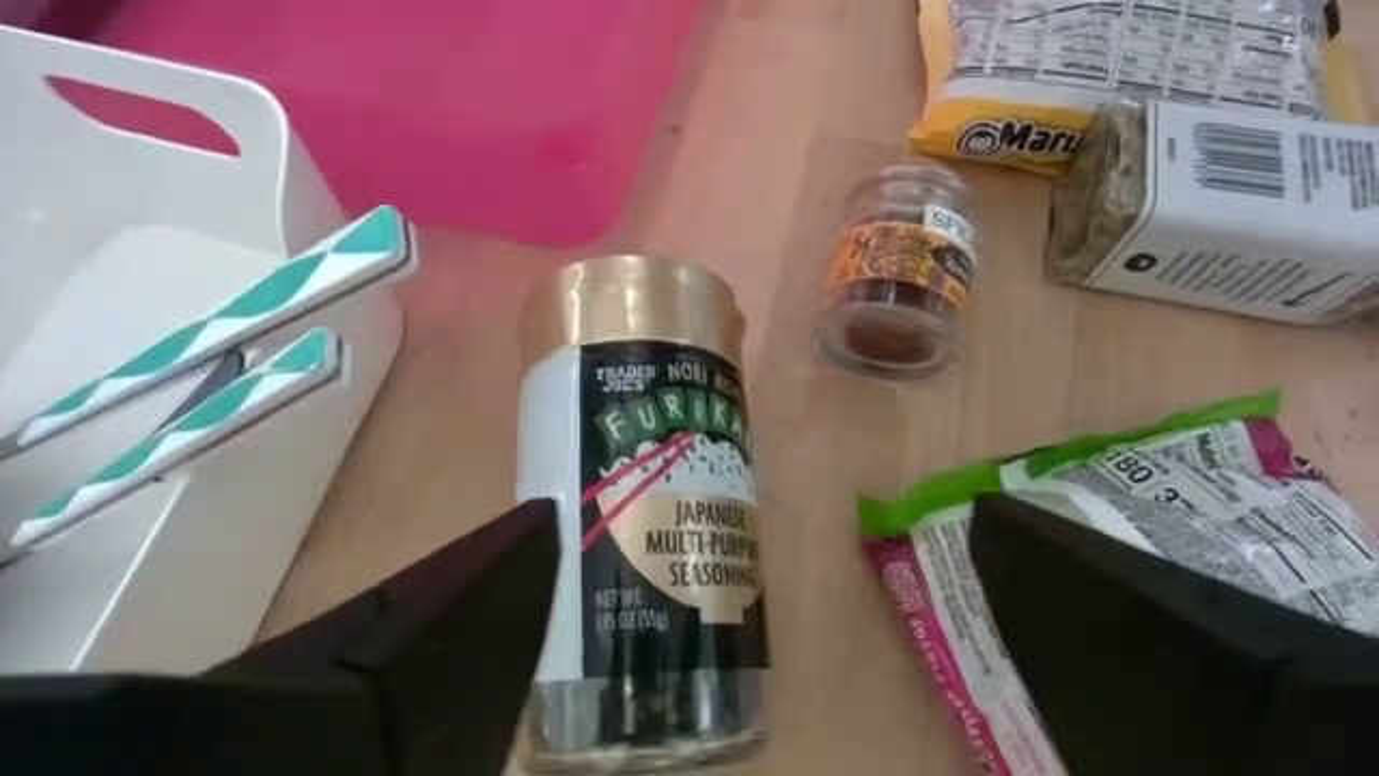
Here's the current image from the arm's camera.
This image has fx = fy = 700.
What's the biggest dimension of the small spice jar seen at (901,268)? It's 6.3 cm long.
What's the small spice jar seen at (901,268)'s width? Around 3.7 cm across.
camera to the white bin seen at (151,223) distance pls Somewhere near 24.4 cm.
